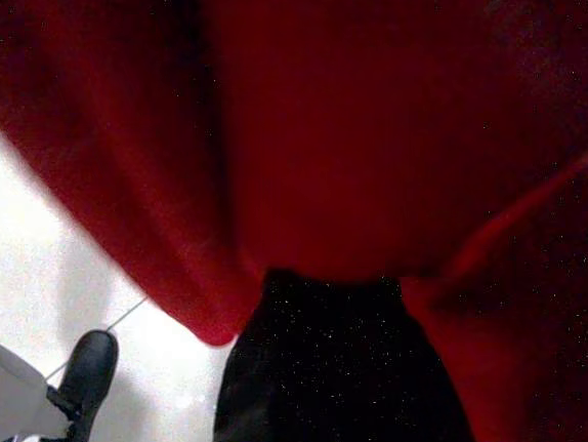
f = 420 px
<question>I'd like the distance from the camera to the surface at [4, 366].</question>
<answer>36.6 centimetres</answer>
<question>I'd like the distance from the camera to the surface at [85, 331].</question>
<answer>59.2 centimetres</answer>
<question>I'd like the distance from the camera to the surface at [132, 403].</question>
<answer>57.0 centimetres</answer>
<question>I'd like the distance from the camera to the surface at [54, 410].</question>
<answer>49.3 centimetres</answer>
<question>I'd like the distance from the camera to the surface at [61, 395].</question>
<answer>53.6 centimetres</answer>
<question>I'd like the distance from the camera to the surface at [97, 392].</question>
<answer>56.8 centimetres</answer>
